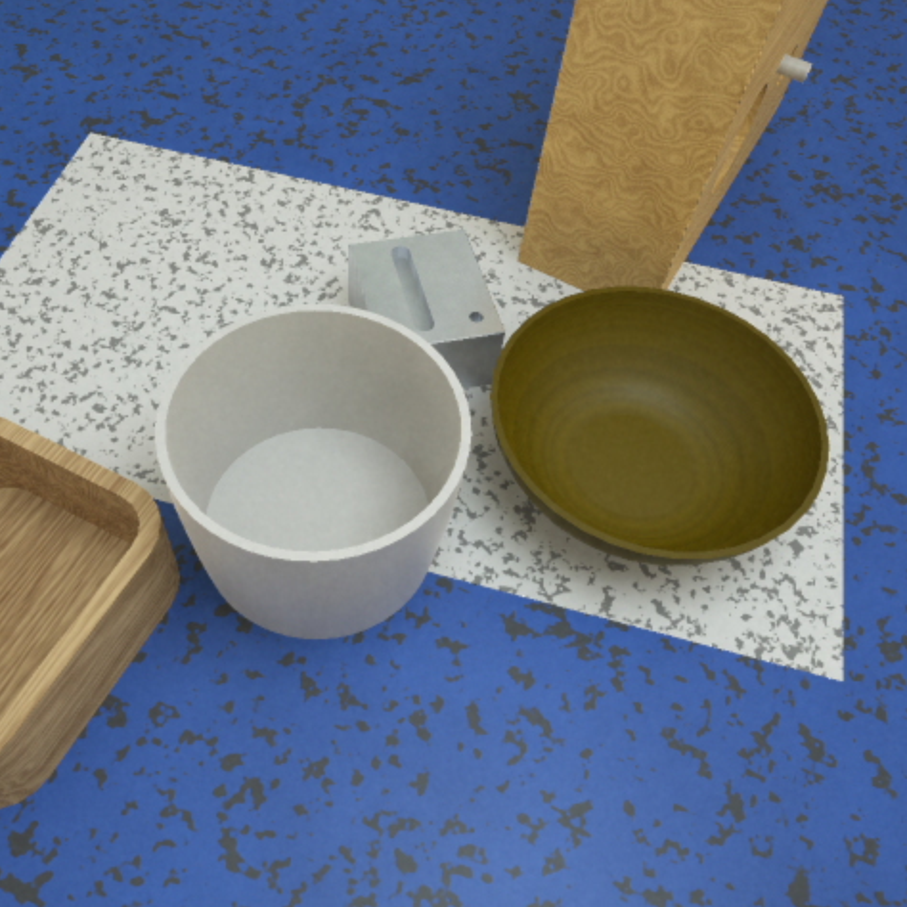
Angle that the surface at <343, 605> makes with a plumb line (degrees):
5
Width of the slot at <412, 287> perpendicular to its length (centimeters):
0.9
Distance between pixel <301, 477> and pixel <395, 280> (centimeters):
10.3
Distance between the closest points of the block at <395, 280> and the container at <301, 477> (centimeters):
2.0
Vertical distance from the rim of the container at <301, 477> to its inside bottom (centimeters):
7.2
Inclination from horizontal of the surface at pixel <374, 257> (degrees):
0
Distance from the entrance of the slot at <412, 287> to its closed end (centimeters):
0.7
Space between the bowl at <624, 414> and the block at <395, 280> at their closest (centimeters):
0.8
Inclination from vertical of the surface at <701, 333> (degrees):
24
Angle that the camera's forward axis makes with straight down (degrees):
34
